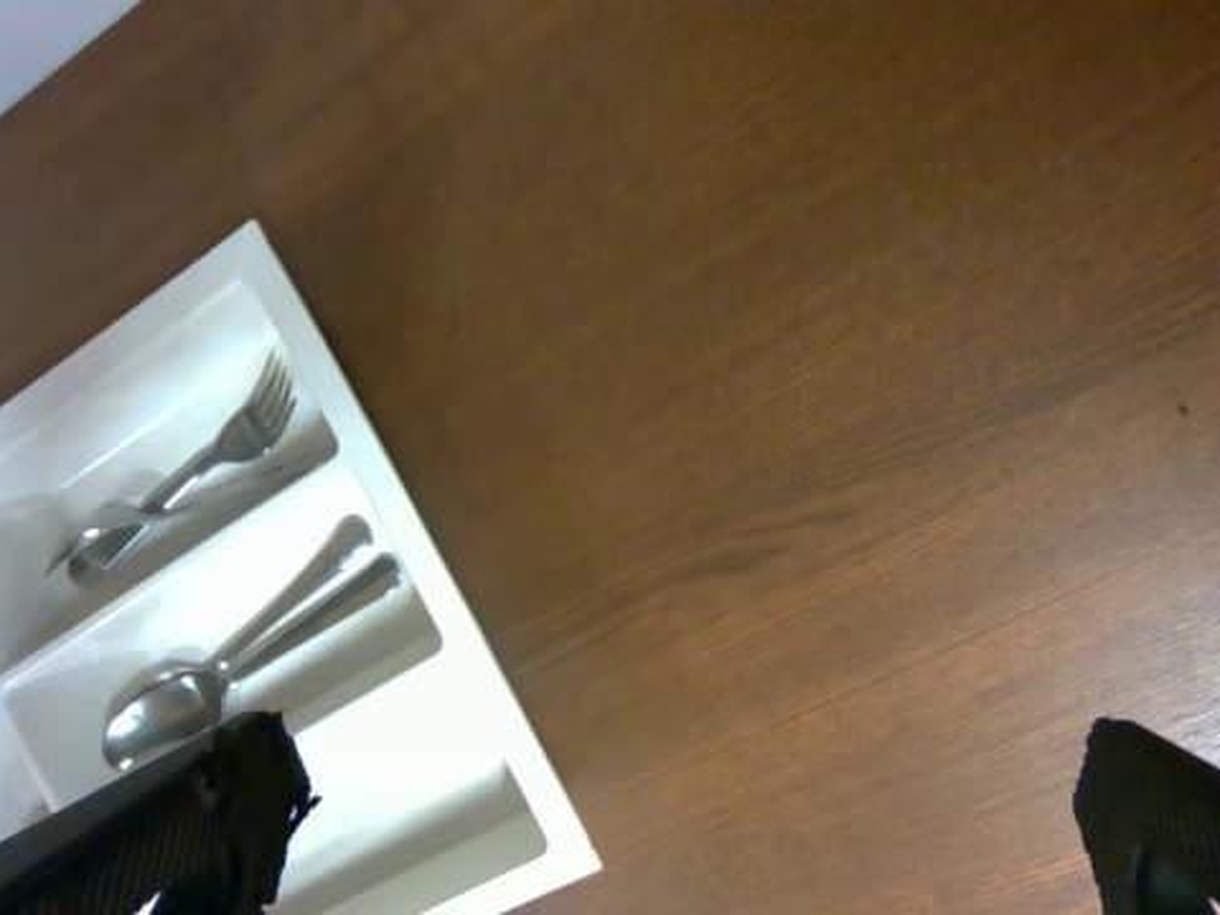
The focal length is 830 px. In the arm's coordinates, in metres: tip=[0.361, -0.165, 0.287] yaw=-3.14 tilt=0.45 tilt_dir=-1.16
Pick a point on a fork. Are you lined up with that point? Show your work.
Fork: pixel (250, 433)
Going straight down, the gripper lands at: (803, 516)
Gap right in the image ≈ -0.287 m
Gap up in the image ≈ 0.037 m
Image right, in the arm's axes = (cos(yaw), sin(yaw)) = (cos(-3.14), sin(-3.14)) = (-1.000, -0.002)
Image up, in the arm's axes = (-sin(yaw), cos(yaw)) = (0.002, -1.000)
Move = gap right × image right + gap up × image up = -0.287 × (-1.000, -0.002) + 0.037 × (0.002, -1.000) = (0.287, -0.036) m
Goal = tip + move = (0.361, -0.165) + (0.287, -0.036) = (0.648, -0.201) m
Length of the move = √(0.287² + (-0.036)²) = 0.289 m
Lined up (within 0.02 m)? 0.289 ≥ 0.02, so no
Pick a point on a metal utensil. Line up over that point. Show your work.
Metal utensil: pixel (171, 707)
Going straight down, the gripper lands at: (803, 516)
Gap right in the image ≈ -0.330 m
Gap up in the image ≈ -0.109 m
Image right, in the arm's axes = (cos(yaw), sin(yaw)) = (cos(-3.14), sin(-3.14)) = (-1.000, -0.002)
Image up, in the arm's axes = (-sin(yaw), cos(yaw)) = (0.002, -1.000)
Move = gap right × image right + gap up × image up = -0.330 × (-1.000, -0.002) + (-0.109) × (0.002, -1.000) = (0.330, 0.110) m
Goal = tip + move = (0.361, -0.165) + (0.330, 0.110) = (0.691, -0.055) m
Length of the move = √(0.330² + 0.110²) = 0.348 m
Already lined up (within 0.02 m)? 0.348 ≥ 0.02, so no
